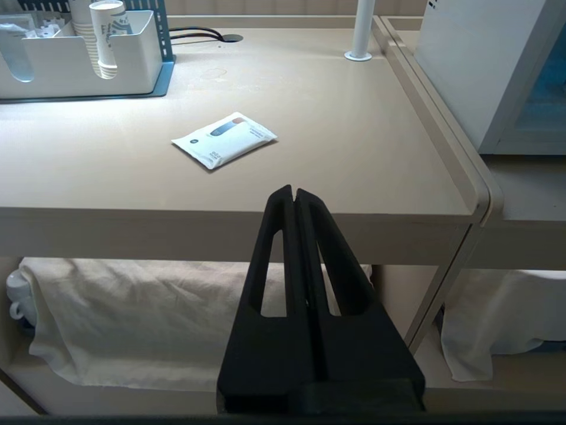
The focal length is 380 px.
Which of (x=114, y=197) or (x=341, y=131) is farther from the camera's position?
(x=341, y=131)

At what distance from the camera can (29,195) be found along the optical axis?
0.467m

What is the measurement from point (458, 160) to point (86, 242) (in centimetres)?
48.8

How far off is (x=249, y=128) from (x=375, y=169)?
19.5cm

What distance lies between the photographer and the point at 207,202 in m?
0.462

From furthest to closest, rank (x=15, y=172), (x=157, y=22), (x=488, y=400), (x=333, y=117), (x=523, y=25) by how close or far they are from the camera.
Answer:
(x=488, y=400) > (x=157, y=22) > (x=333, y=117) > (x=15, y=172) > (x=523, y=25)

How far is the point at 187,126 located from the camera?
596 millimetres

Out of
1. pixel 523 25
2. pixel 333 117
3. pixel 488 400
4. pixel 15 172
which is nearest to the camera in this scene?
pixel 523 25

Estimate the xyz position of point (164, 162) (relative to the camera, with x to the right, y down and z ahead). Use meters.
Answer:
(-0.162, -0.068, 0.521)

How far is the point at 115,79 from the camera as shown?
0.646 metres

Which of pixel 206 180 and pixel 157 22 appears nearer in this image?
pixel 206 180

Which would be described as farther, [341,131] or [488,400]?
[488,400]

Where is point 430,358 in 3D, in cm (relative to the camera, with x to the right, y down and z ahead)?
(32.4, 32.1, 85.9)

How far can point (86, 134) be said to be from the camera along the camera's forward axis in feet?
1.876

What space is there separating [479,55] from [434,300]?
0.351 m

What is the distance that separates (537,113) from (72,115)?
0.693 m

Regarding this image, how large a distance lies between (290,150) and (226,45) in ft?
1.489

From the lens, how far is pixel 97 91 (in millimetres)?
655

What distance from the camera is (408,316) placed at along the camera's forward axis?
0.660 metres

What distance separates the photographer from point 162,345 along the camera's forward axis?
81.1 centimetres

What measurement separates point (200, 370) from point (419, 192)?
1.939 feet

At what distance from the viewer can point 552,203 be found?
48.6cm

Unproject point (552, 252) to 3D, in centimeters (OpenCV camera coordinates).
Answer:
(34.3, 5.1, 50.7)
